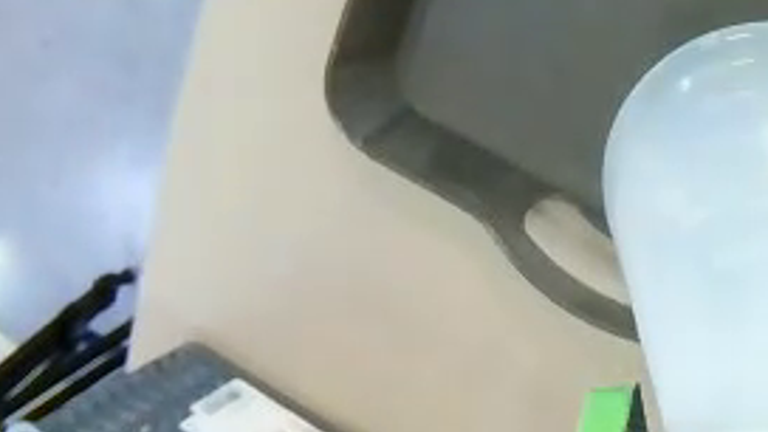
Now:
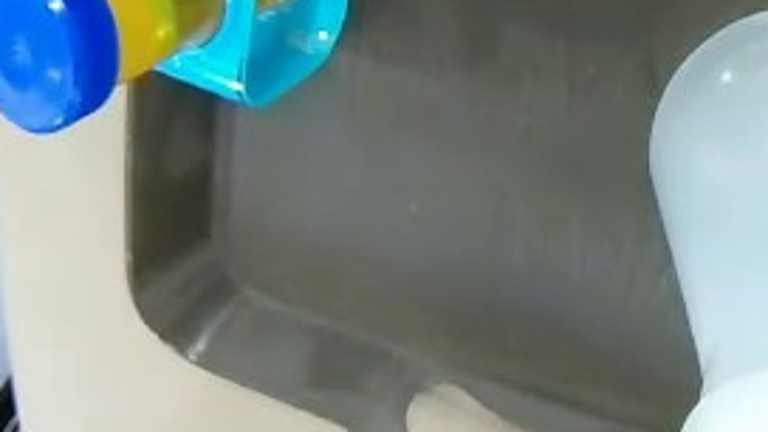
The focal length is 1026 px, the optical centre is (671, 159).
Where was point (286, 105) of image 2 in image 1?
out of view
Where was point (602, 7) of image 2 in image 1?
out of view
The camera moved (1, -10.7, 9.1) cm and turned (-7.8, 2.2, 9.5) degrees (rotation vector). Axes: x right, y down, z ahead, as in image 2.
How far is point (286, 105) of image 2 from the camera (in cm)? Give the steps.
In image 1: out of view, so can't triangulate
Estimated depth ≈ 29.9 cm
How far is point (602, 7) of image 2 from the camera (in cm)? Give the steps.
In image 1: out of view, so can't triangulate
Estimated depth ≈ 27.0 cm
